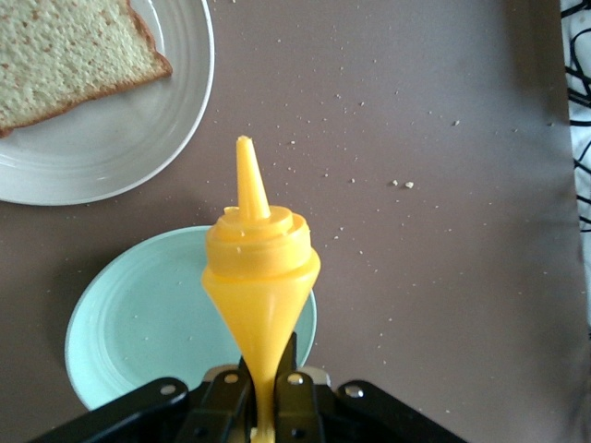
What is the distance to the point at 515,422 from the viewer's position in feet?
1.846

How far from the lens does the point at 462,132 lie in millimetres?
357

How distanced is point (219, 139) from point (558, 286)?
505 mm

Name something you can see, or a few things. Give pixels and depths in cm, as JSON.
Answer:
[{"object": "yellow squeeze bottle", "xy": [259, 277], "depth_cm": 12.1}, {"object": "mint-green plate", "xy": [138, 332], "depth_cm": 29.0}]

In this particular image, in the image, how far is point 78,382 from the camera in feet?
0.865

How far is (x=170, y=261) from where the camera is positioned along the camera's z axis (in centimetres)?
27.6

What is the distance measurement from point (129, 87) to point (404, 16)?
0.749ft

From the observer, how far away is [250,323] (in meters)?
0.119

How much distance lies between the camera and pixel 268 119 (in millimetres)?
284

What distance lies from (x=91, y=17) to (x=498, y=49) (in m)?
0.347

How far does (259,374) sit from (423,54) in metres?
0.308

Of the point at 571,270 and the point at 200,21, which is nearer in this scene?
the point at 200,21

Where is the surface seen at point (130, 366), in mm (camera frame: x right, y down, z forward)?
(-139, 120, 296)

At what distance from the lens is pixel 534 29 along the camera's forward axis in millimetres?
353

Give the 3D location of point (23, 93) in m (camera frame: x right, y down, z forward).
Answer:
(-0.159, -0.075, 0.205)

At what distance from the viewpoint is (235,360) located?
1.087 ft

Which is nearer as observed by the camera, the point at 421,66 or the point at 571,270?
the point at 421,66

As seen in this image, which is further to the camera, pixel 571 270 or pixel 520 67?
pixel 571 270
